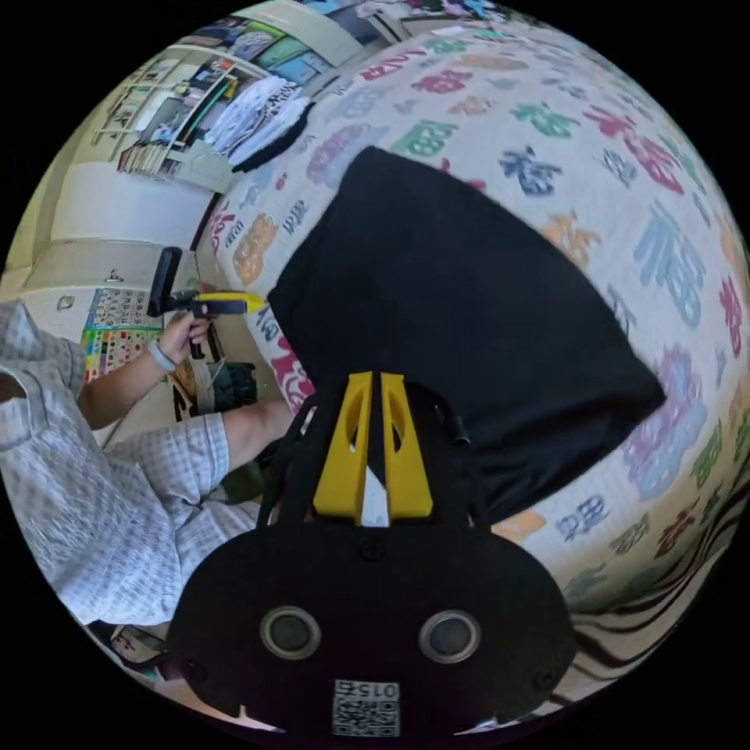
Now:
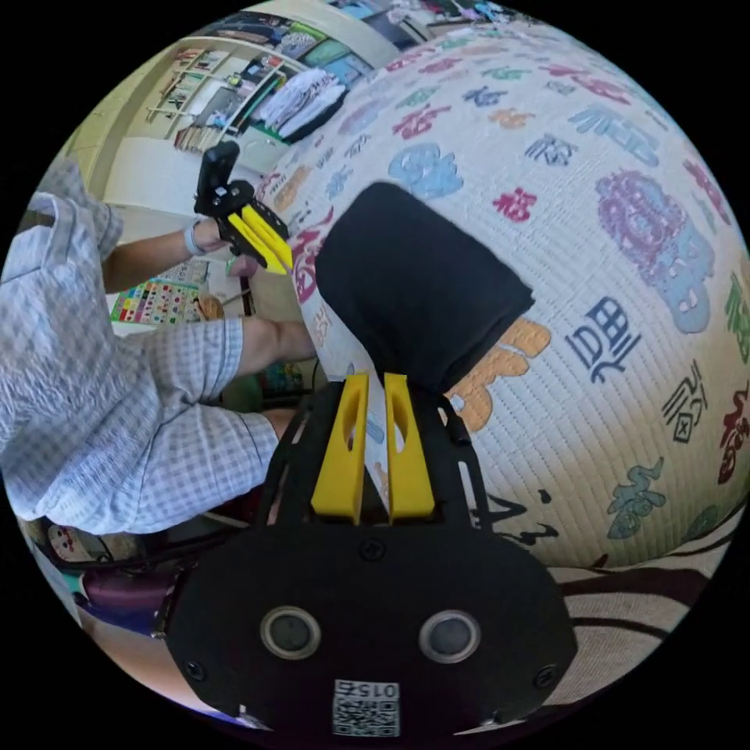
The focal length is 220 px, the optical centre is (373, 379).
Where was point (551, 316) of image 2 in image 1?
[550, 511]
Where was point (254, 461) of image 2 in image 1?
hidden
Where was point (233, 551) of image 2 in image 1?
on the gripper
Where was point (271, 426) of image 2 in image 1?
hidden
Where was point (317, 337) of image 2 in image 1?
hidden
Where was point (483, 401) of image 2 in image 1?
hidden
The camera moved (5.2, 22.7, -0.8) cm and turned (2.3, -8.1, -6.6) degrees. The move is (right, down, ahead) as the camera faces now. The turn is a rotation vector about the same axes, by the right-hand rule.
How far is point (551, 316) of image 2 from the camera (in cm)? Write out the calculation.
Match in image 1: (550, 511)
Lens distortion: too large to triangulate
Depth by eye ≈ 14.3 cm
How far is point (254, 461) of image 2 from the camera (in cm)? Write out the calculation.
Match in image 1: hidden, so can't triangulate
Depth by eye ≈ 30.8 cm
